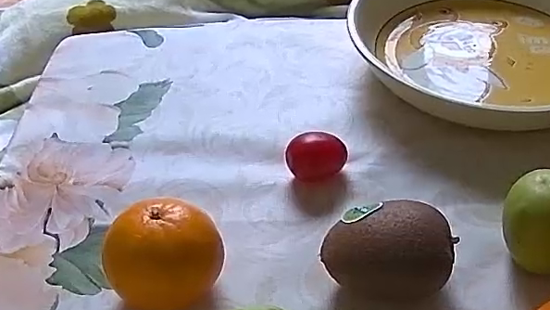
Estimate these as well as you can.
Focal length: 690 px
Does the width of the kiwi at (393, 250) fall short of 32 millimeters? Return JSON.
=> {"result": false}
To place the kiwi at (393, 250) at the horizontal centre of the image, should we move it left or right? Return JSON.
=> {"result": "left"}
